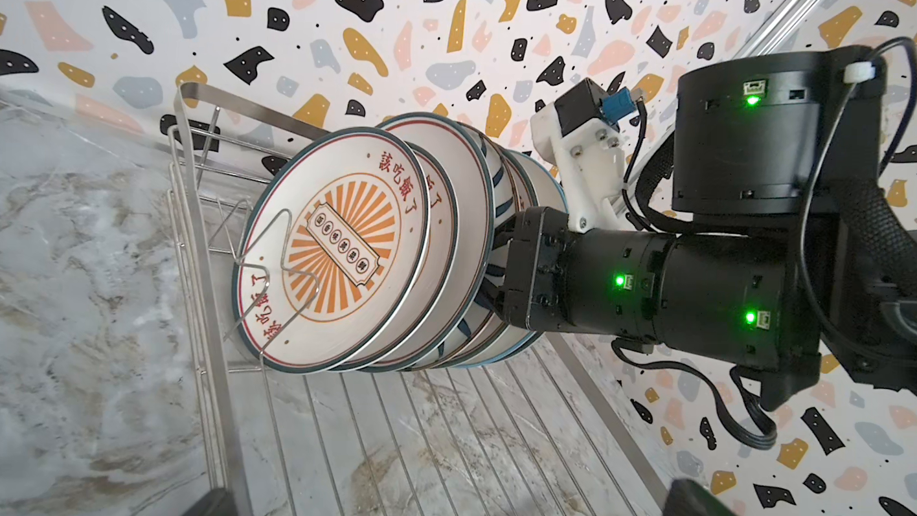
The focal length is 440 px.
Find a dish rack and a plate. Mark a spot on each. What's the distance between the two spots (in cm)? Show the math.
Dish rack: at (442, 498), depth ≈ 35.0 cm
Plate: at (335, 237), depth ≈ 33.2 cm
Gap in the image plane ≈ 21.2 cm
Depth gap = 35.0 − 33.2 = 1.8 cm
Straight-line distance = √(gap in the image plane² + depth gap²) = √(21.2² + 1.8²) = 21.3 cm
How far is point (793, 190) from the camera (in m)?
0.17
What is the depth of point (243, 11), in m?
0.42
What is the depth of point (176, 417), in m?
0.27
